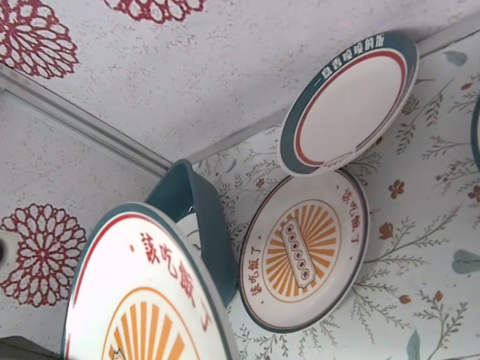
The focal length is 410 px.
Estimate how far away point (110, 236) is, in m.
0.198
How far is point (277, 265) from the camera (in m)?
0.473
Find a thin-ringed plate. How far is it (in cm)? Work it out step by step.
Position in the image: (305, 245)
Edge pixels: (284, 332), (321, 175)
Span in pixels = sqrt((321 - 284)^2 + (332 - 175)^2) = 161 px
Actual span ≈ 16.6 cm
Depth = focal length * actual span / span in pixels = 410 * 16.6 / 161 = 42.3 cm
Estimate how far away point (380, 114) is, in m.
0.424
